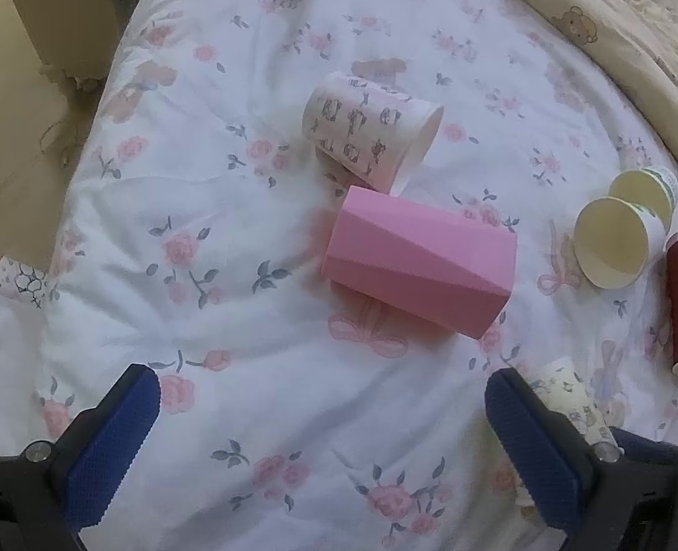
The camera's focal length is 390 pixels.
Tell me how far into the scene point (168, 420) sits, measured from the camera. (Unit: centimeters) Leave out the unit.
16.8
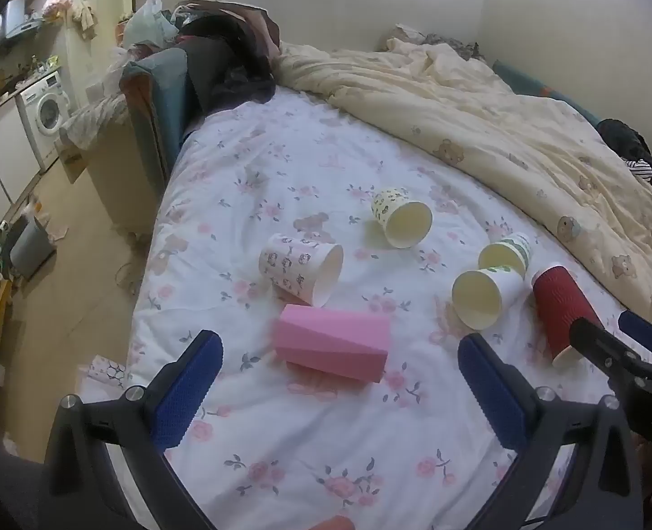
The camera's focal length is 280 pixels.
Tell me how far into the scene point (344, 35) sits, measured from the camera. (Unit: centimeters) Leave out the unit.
109.5
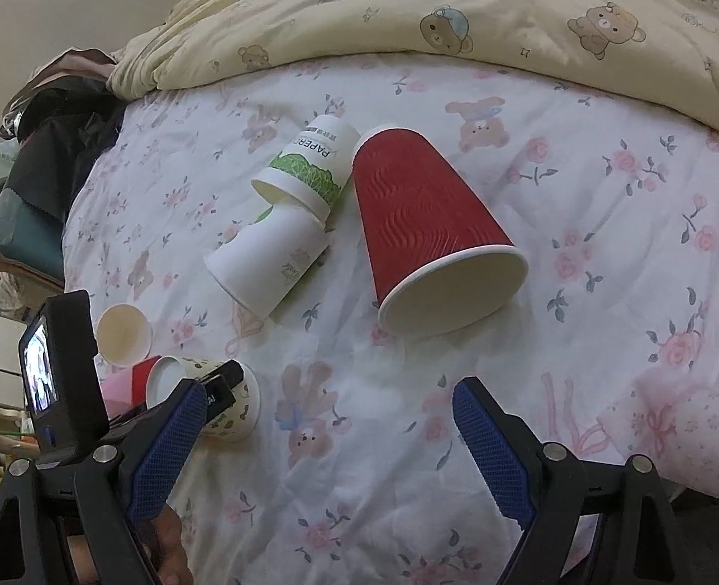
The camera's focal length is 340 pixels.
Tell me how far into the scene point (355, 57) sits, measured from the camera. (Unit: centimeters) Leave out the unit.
33.1
